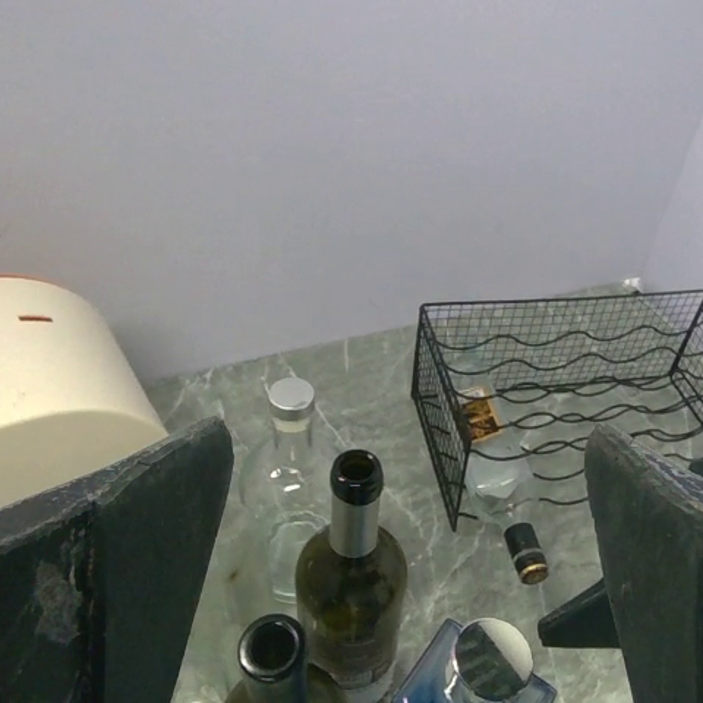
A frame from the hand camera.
If you sort the blue boxed bottle @ 475,665 and the dark bottle @ 350,563 by negative x ascending, which is at index 0, the dark bottle @ 350,563 or the blue boxed bottle @ 475,665?
1: the blue boxed bottle
2: the dark bottle
Answer:
1
A person stands opposite the camera, facing it. Is 'reach left from the blue boxed bottle @ 475,665' the right advice for getting the dark bottle @ 350,563?
1: no
2: yes
Answer:
1
